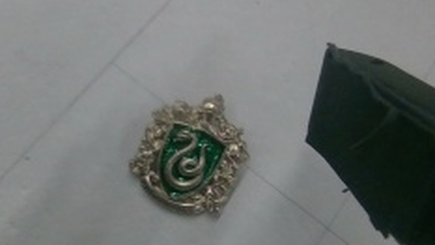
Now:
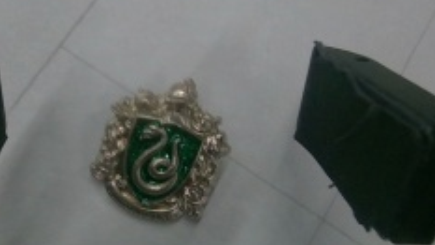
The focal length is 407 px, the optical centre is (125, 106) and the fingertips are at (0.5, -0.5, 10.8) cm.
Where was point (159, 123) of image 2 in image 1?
[191, 129]
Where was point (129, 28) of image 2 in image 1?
[170, 52]
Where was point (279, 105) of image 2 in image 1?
[294, 126]
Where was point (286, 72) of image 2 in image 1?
[301, 99]
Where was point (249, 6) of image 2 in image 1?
[273, 42]
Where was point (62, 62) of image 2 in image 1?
[112, 75]
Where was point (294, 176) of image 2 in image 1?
[303, 188]
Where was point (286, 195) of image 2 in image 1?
[295, 204]
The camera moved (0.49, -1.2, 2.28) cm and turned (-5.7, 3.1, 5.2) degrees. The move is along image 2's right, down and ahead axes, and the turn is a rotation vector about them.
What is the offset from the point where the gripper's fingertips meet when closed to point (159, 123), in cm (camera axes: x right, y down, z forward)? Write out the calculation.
Match in image 1: (191, 129)
Lens distortion: small
Without the rotation = (191, 129) rotated by (5.7, -3.1, -5.2) degrees = (169, 83)
Shift in y = 83 - 123 = -40 px
Pixels from centre = 83 - 106 = -23 px
Depth = (focal length · move down - pixels from centre · move ahead) / shift = (407 · (-1.2) - (-23) · 2.28) / (-40) = (-488.4 - (-52.44)) / (-40) = -435.96 / (-40) = 10.9 cm
Right of the camera = (x - centre x) · depth / focal length = (159 - 125) · 10.9 / 407 = 0.9 cm
Down from the camera = (y - centre y) · depth / focal length = (123 - 106) · 10.9 / 407 = 0.5 cm
From the fingertips = (right, down, depth) - fingertips = (0.9, 0.5, 10.9) - (0.5, -0.5, 10.8) = (0.4, 1.0, 0.1) cm
Would the fingertips close on that exact spot? yes
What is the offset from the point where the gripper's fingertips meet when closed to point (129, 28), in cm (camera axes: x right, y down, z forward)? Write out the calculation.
Match in image 1: (170, 52)
Lens distortion: small, but the point shifts too little to triangulate reliably
Depth by eye ≈ 13.1 cm
Right of the camera = (x - centre x) · depth / focal length = (129 - 125) · 13.1 / 407 = 0.1 cm
Down from the camera = (y - centre y) · depth / focal length = (28 - 106) · 13.1 / 407 = -2.5 cm
From the fingertips = (right, down, depth) - fingertips = (0.1, -2.5, 13.1) - (0.5, -0.5, 10.8) = (-0.4, -2.0, 2.3) cm
Would the fingertips close on that exact spot? no
